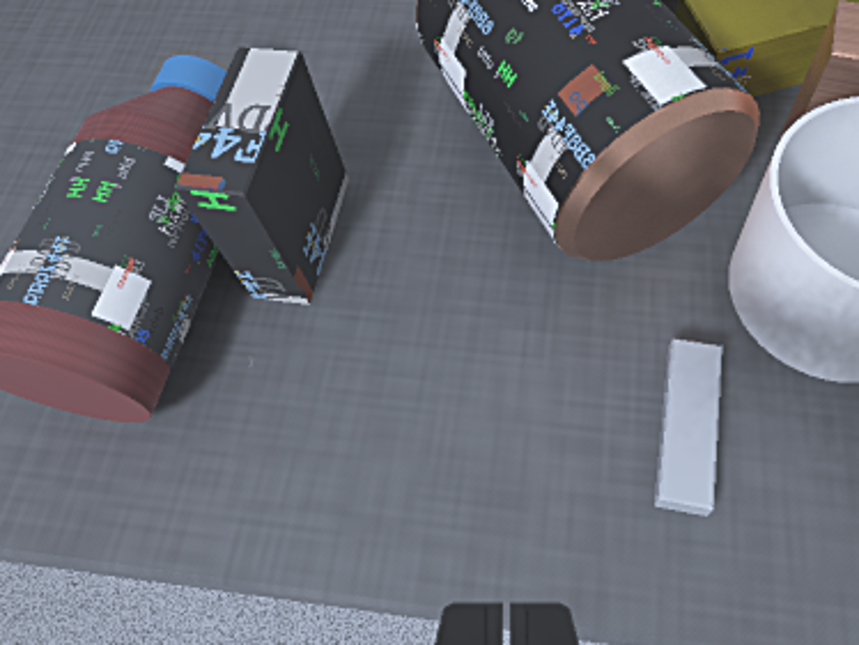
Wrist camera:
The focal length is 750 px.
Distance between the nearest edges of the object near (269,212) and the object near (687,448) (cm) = 12
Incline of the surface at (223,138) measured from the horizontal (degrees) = 0
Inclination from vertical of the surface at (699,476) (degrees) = 90
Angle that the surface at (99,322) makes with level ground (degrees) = 43
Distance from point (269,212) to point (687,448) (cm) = 14
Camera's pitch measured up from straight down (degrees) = 26
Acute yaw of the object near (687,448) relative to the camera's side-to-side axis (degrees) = 76
